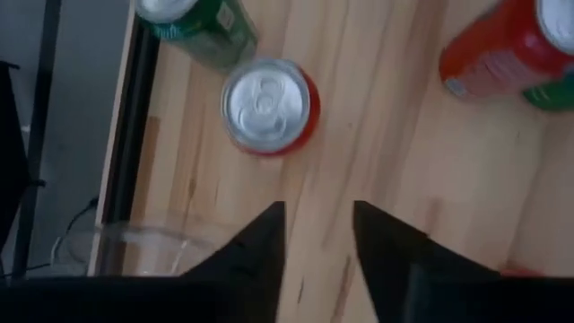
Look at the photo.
The along-axis distance from the fingertips to the red can at (508, 54) works out to eighty-nine millimetres.
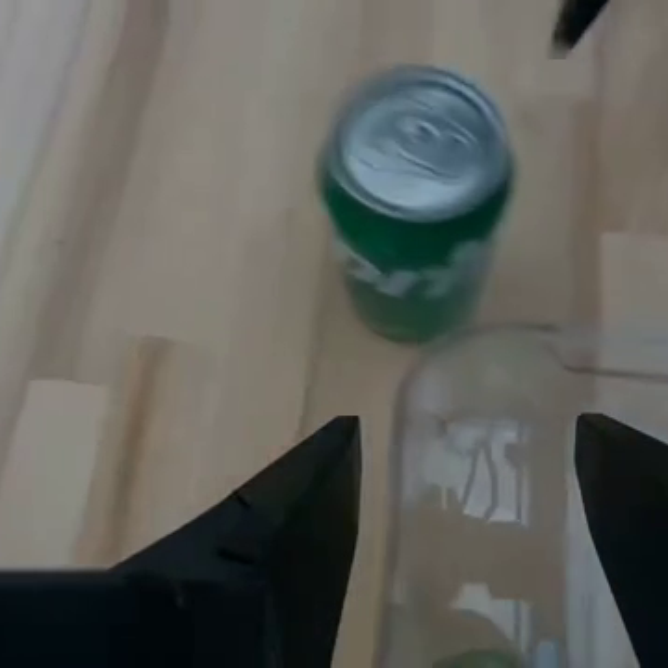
The along-axis distance from the fingertips to the green can at (416, 160) works out to ninety-four millimetres.
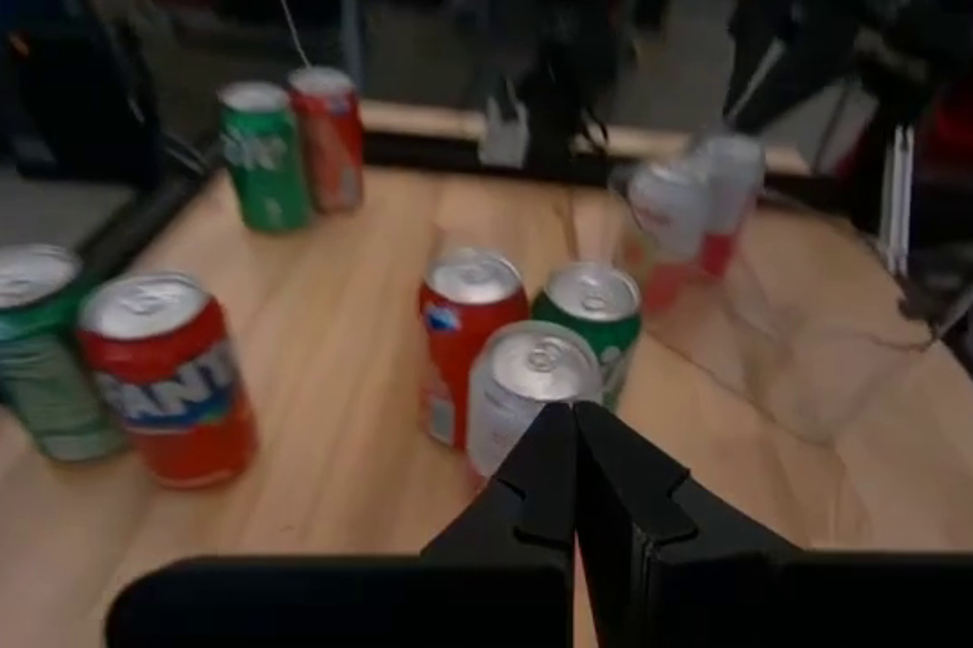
The along-axis distance from the fingertips to the green can at (20, 285) works out to one hundred seventy-nine millimetres.
